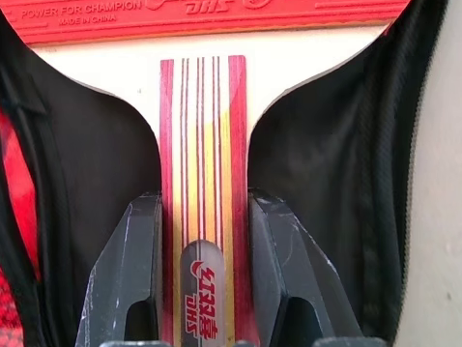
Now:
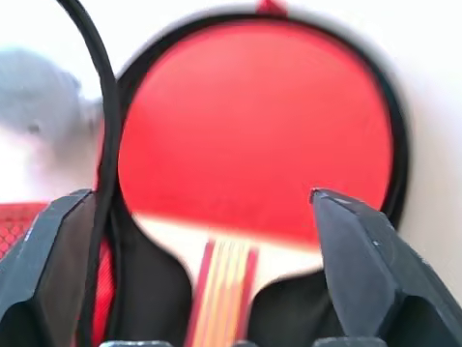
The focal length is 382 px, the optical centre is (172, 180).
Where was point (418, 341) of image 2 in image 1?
on the gripper
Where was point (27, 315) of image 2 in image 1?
on the gripper
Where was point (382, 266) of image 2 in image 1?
on the gripper
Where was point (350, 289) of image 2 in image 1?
on the gripper
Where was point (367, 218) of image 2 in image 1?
on the gripper
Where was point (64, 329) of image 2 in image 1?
on the gripper
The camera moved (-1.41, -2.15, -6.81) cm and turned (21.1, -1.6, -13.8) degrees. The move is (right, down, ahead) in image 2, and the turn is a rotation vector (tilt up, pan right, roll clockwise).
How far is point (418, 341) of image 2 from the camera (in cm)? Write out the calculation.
Match in image 1: it moves with the camera, so can't triangulate
Depth ≈ 7.5 cm
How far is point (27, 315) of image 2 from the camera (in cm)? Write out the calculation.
Match in image 1: it moves with the camera, so can't triangulate
Depth ≈ 7.7 cm
